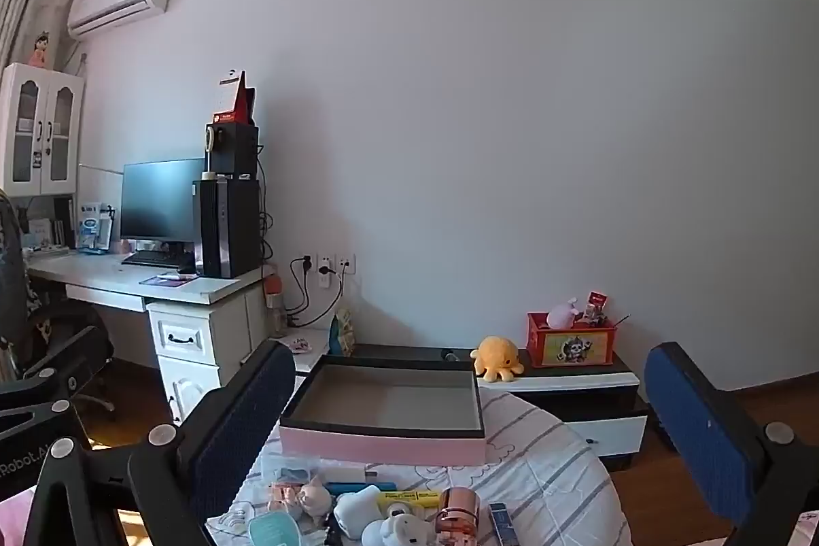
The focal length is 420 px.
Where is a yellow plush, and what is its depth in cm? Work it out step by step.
Position in the image: (497, 358)
Endpoints: (487, 336), (504, 382)
Size in pixels = sqrt((504 - 487)^2 + (382 - 336)^2) = 49 px
Actual size ≈ 17.7 cm
Depth = focal length * actual size / size in pixels = 420 * 17.7 / 49 = 151.7 cm
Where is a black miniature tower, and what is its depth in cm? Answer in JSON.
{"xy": [339, 544], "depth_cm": 32.0}
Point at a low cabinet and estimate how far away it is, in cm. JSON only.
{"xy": [577, 384], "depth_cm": 138.9}
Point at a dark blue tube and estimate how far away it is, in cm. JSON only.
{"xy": [506, 528], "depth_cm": 35.8}
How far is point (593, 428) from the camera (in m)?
1.360
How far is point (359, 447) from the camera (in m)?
0.487
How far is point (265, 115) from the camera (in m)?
1.657
